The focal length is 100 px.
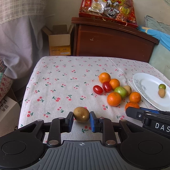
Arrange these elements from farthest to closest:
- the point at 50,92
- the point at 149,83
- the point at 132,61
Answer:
the point at 132,61 → the point at 149,83 → the point at 50,92

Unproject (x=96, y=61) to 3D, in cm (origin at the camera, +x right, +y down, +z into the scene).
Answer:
(4.5, -9.4, 38.2)

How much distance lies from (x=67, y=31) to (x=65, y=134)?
30.73 inches

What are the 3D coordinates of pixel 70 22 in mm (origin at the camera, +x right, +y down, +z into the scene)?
(-112, -508, 674)

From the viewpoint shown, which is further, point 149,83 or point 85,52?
point 85,52

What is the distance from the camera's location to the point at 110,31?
0.383m

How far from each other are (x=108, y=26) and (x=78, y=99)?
0.338 metres

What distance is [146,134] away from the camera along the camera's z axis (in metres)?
0.060

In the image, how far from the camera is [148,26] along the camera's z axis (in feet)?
1.805

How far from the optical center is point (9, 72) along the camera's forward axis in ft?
1.144

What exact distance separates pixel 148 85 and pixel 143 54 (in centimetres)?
27.7

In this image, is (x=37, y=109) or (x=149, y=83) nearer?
(x=37, y=109)

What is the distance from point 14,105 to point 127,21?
0.785 meters

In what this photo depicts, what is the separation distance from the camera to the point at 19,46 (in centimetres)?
37.7

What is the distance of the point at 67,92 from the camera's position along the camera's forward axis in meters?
0.227

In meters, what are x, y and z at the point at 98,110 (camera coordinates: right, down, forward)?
(0.028, 0.052, 0.196)

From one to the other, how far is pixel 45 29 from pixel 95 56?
1.403ft

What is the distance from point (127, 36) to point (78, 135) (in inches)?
18.13

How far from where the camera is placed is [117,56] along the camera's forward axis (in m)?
0.463

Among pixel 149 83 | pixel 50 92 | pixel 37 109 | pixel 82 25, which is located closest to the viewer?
pixel 37 109

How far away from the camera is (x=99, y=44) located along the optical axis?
16.60 inches

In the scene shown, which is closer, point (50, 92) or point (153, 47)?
point (50, 92)

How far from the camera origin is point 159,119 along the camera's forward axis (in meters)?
0.077
